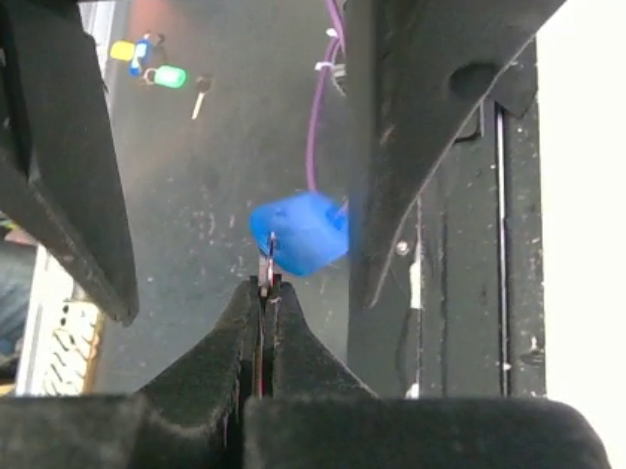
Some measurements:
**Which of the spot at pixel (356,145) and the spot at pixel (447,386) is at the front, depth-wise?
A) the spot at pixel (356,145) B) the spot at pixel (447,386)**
A

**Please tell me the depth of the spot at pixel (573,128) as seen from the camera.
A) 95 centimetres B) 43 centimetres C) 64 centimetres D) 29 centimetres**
B

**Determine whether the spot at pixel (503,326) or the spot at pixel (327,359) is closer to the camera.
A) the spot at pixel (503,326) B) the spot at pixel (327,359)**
B

